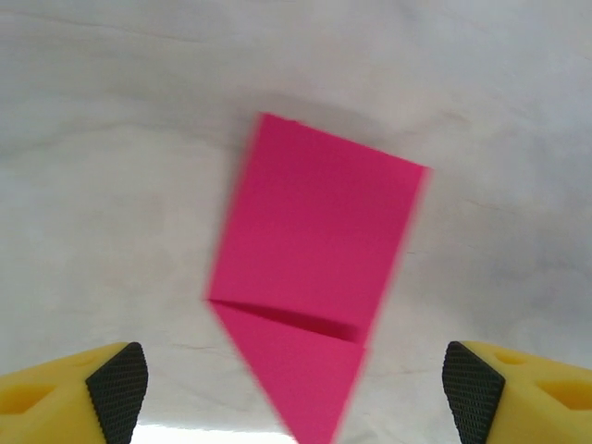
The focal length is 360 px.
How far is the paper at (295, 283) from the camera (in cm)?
19.9
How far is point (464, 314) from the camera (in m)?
0.264
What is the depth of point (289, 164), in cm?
19.7
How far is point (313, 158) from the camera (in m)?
0.198
